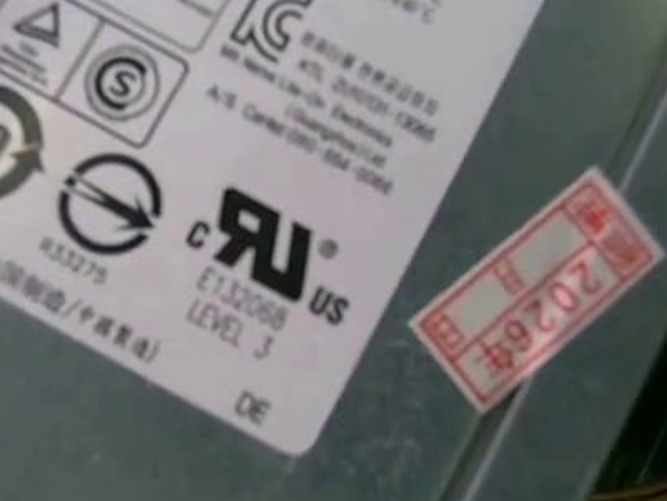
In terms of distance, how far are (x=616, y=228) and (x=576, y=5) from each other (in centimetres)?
1.4

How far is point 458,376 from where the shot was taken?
0.039 m

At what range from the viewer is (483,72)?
41mm

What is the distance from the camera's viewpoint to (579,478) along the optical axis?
0.040m

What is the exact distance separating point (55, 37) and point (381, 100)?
20 millimetres

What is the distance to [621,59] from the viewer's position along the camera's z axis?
4.3 cm

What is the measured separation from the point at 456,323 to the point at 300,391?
0.010m

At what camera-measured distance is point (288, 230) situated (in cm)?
3.8

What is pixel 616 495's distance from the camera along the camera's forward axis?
0.442ft

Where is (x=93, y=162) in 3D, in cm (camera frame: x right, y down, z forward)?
(-1.4, -0.5, 3.7)

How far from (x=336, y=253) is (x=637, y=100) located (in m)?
0.021

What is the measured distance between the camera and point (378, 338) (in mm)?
39

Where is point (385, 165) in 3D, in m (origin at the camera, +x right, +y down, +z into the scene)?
(0.003, -0.005, 0.040)

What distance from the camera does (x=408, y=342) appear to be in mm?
39

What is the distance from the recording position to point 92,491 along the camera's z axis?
36 millimetres

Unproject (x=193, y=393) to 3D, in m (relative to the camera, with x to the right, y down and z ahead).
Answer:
(-0.008, 0.008, 0.037)

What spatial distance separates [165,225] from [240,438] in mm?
13

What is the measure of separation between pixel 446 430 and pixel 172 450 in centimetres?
1.6
